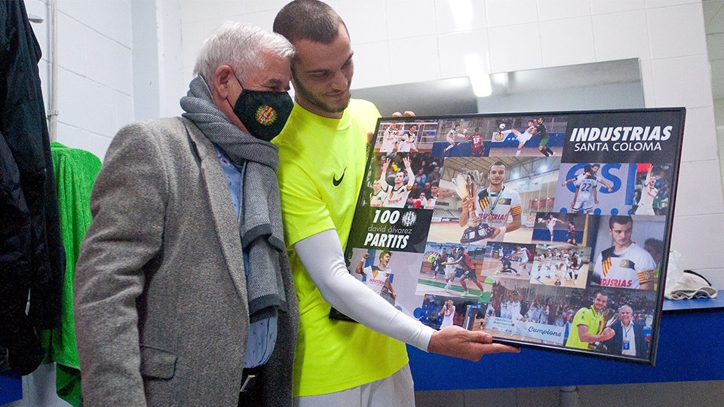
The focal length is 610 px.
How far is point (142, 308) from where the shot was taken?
3.99 feet

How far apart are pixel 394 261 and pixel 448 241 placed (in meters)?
0.14

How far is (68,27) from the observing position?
2.83 m

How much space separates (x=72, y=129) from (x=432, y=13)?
192cm

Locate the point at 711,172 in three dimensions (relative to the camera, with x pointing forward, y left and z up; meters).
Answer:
(2.98, -1.71, 0.15)

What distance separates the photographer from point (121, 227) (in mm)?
1142

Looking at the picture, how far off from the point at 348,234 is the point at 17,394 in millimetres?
1431

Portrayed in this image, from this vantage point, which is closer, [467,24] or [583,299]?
[583,299]

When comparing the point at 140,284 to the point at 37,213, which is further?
the point at 37,213

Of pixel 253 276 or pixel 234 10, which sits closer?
pixel 253 276

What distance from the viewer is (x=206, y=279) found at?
123 cm

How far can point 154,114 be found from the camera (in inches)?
132

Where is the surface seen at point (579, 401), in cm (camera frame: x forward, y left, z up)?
(325, -116, -106)

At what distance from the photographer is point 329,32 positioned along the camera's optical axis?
1494 mm

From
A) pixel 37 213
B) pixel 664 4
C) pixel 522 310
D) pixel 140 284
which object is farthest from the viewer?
pixel 664 4

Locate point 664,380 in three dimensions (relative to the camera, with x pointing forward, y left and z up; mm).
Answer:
(2395, -1190, -698)

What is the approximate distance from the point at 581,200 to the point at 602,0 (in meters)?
2.16

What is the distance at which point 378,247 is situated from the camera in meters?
1.55

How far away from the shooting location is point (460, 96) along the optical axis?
10.7 feet

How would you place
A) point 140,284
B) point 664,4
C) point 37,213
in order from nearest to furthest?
point 140,284 < point 37,213 < point 664,4

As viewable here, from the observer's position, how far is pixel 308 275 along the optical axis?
59.9 inches

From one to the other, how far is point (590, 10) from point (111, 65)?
2506mm

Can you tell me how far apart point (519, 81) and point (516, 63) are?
0.09 m
